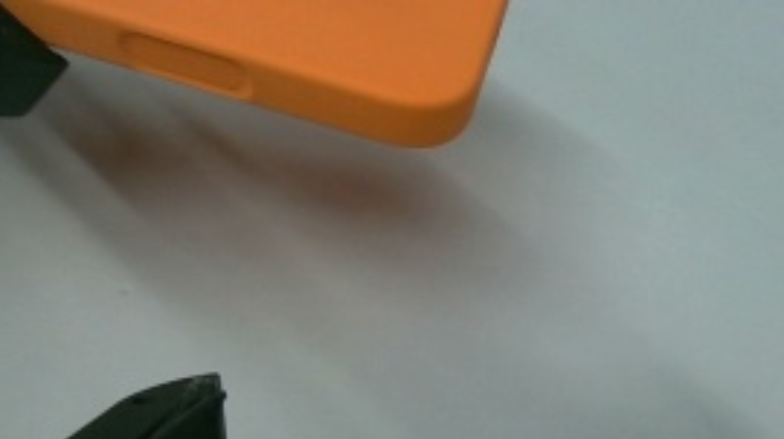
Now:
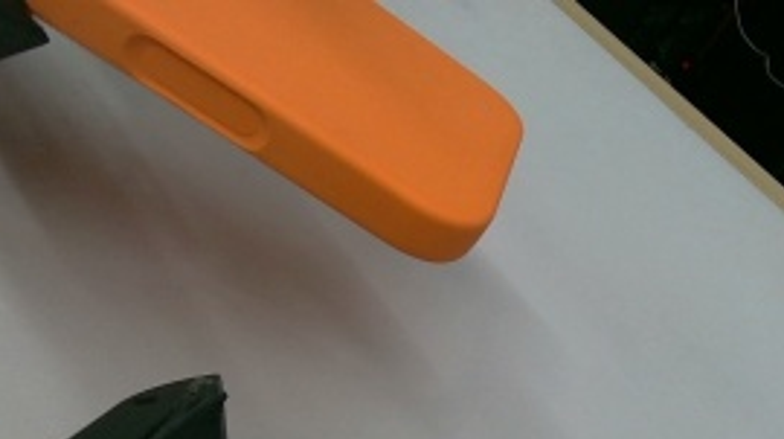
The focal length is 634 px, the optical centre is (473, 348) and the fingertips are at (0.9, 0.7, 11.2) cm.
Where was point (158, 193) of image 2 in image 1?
[222, 151]
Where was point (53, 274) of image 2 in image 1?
[157, 248]
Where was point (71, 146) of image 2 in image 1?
[140, 133]
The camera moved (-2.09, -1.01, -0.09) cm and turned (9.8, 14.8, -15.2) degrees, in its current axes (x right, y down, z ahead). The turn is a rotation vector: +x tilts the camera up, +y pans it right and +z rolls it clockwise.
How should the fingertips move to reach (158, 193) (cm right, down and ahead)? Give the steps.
Match in image 1: (222, 151)
Lens distortion: small
Corrected for the turn = (222, 151) rotated by (-9.8, -14.8, 15.2) degrees = (82, 160)
Shift in x = 82 − 158 = -76 px
Pixels from centre = 82 − 473 = -391 px
Depth = (focal length × move right − pixels from centre × move ahead) ÷ shift = (634 × (-2.09) − (-391) × (-0.09)) ÷ (-76) = (-1325.06 − 35.19) ÷ (-76) = -1360.25 ÷ (-76) = 17.9 cm
Right of the camera = (x − centre x) × depth ÷ focal length = (158 − 473) × 17.9 ÷ 634 = -8.9 cm
Down from the camera = (y − centre y) × depth ÷ focal length = (193 − 348) × 17.9 ÷ 634 = -4.4 cm
From the fingertips = (right, down, depth) − fingertips = (-8.9, -4.4, 17.9) − (0.9, 0.7, 11.2) = (-9.8, -5.1, 6.7) cm
Between the fingers? no
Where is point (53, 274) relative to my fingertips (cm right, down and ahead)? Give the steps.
Match in image 1: (157, 248)
Lens distortion: small
Corrected for the turn = (157, 248) rotated by (-9.8, -14.8, 15.2) degrees = (-38, 234)
Shift in x = -38 − 53 = -91 px
Pixels from centre = -38 − 473 = -511 px
Depth = (focal length × move right − pixels from centre × move ahead) ÷ shift = (634 × (-2.09) − (-511) × (-0.09)) ÷ (-91) = (-1325.06 − 45.99) ÷ (-91) = -1371.05 ÷ (-91) = 15.1 cm
Right of the camera = (x − centre x) × depth ÷ focal length = (53 − 473) × 15.1 ÷ 634 = -10.0 cm
Down from the camera = (y − centre y) × depth ÷ focal length = (274 − 348) × 15.1 ÷ 634 = -1.8 cm
From the fingertips = (right, down, depth) − fingertips = (-10.0, -1.8, 15.1) − (0.9, 0.7, 11.2) = (-10.9, -2.5, 3.9) cm
Between the fingers? no
